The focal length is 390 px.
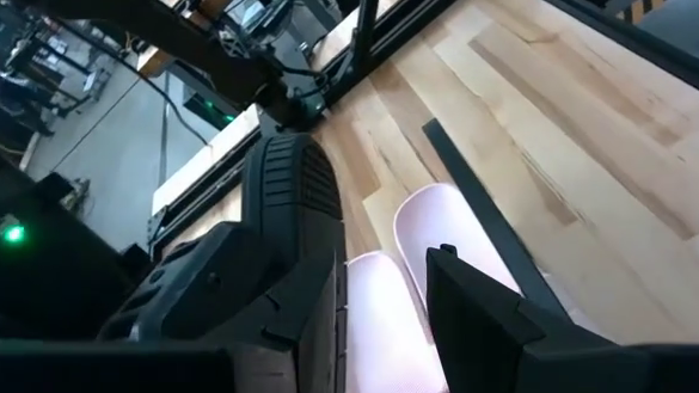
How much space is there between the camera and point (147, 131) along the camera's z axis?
3.78 metres

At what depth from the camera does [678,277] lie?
27.7 centimetres

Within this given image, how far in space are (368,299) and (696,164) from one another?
11.15 inches

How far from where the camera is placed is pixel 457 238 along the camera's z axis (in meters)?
0.31

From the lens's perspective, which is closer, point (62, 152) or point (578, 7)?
point (578, 7)

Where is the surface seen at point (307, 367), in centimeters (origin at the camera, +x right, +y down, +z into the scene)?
(-0.7, 2.8, 6.3)

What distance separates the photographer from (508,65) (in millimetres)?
458

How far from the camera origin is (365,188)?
0.51 m

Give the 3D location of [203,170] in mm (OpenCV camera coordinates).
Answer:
(-298, -53, 792)

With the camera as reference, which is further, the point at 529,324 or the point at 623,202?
the point at 623,202

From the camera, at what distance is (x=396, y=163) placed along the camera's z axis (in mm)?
494

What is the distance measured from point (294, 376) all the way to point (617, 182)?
0.37m

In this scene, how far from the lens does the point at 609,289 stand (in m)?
0.30

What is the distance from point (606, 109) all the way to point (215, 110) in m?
1.99

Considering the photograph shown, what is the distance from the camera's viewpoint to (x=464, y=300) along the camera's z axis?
0.08 m

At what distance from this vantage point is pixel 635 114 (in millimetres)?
347

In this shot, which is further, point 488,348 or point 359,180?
point 359,180

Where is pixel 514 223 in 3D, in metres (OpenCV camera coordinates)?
(0.157, 0.026, 0.367)

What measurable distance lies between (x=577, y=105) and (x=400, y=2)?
0.35 metres

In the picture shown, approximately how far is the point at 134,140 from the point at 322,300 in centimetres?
445.9

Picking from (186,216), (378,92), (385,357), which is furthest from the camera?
(186,216)

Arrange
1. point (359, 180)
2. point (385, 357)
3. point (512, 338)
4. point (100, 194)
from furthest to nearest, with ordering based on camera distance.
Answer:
point (100, 194), point (359, 180), point (385, 357), point (512, 338)

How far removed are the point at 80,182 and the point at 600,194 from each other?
16.838 ft
